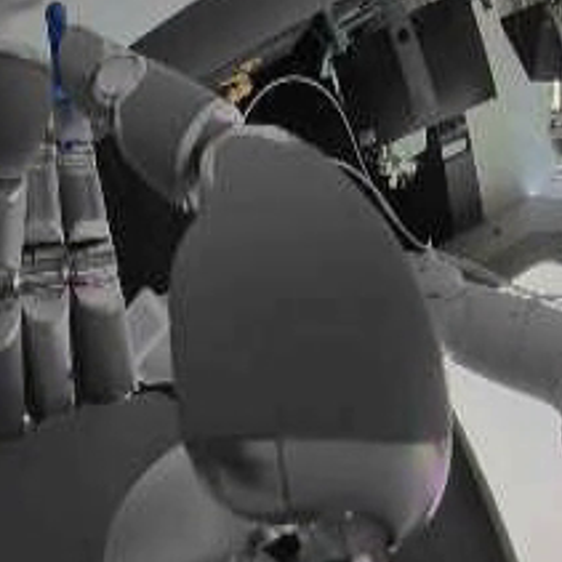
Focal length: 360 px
does the camera sit more than 14cm from pixel (166, 35)
Yes or no? -> Yes.
does the camera sit more than 190cm from pixel (395, 123)
Yes or no? -> No.
does the camera sit more than 200cm from pixel (363, 123)
Yes or no? -> No.
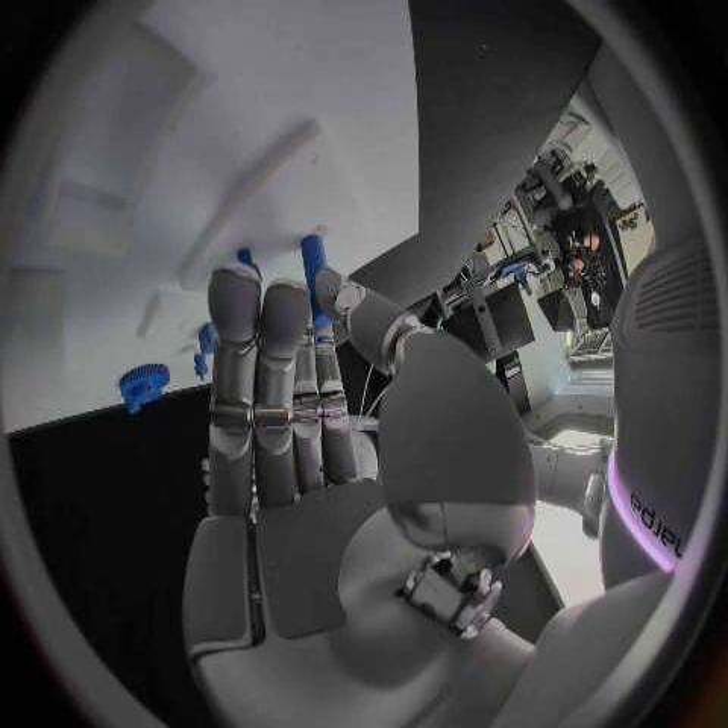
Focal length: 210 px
does the camera sit more than 5.8cm from pixel (448, 179)
Yes or no? -> Yes.
does the camera sit more than 6cm from pixel (243, 252)
Yes or no? -> Yes.
does the camera sit more than 4cm from pixel (217, 223)
Yes or no? -> Yes.
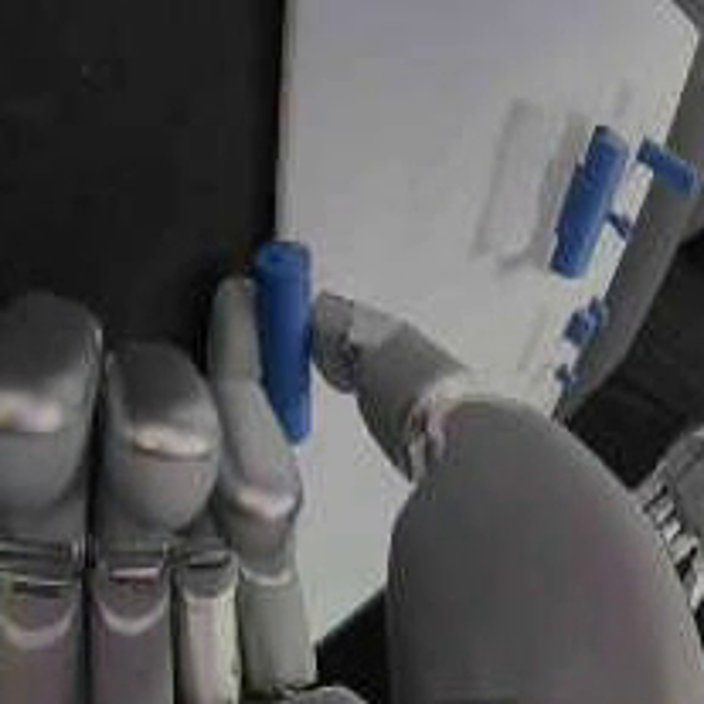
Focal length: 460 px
does the camera sit more than 6.9cm from the cylinder seen at (283, 331)
Yes or no? -> Yes.
does the camera sit more than 10cm from pixel (508, 341)
Yes or no? -> Yes.
does the camera sit more than 20cm from pixel (110, 246)
Yes or no? -> No.
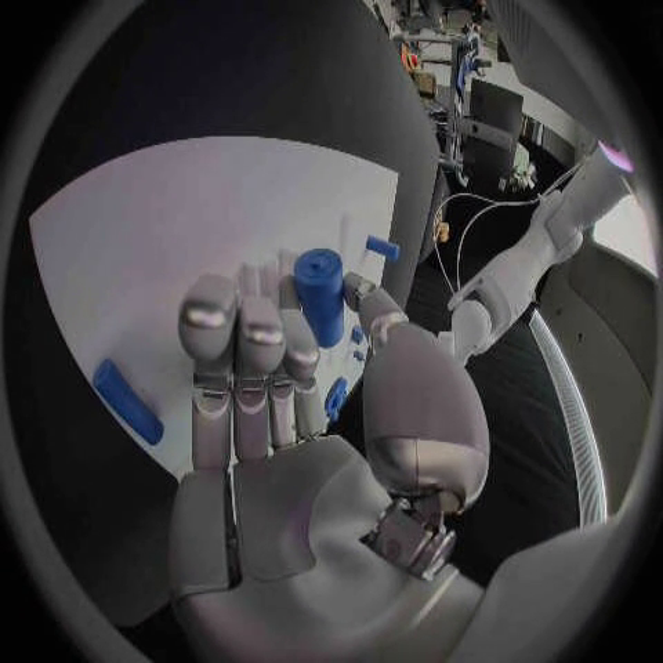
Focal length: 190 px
does the camera sit more than 20cm from pixel (184, 423)
Yes or no? -> No.
does the camera sit more than 22cm from pixel (398, 293)
Yes or no? -> Yes.
does the camera sit more than 20cm from pixel (412, 187)
Yes or no? -> Yes.
